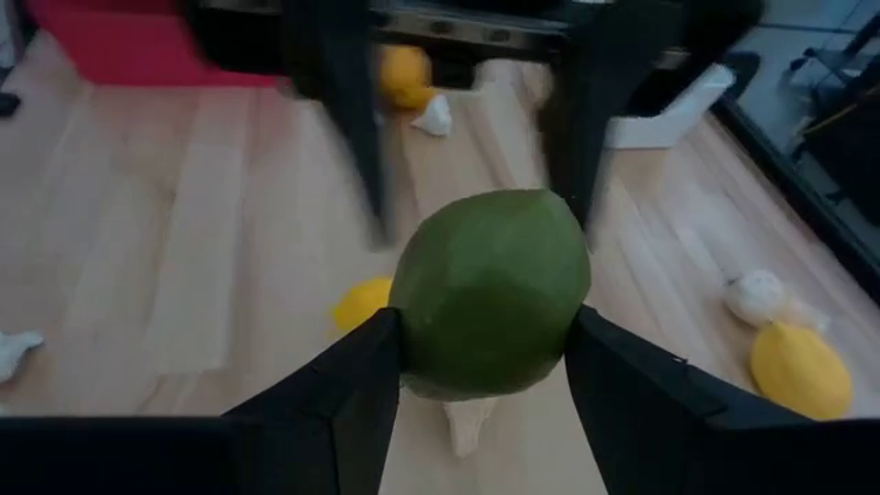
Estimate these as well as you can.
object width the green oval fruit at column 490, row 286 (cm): 4
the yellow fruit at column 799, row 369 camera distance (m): 0.29
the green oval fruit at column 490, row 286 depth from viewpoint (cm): 9
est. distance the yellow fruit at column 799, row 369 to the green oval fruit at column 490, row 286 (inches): 12
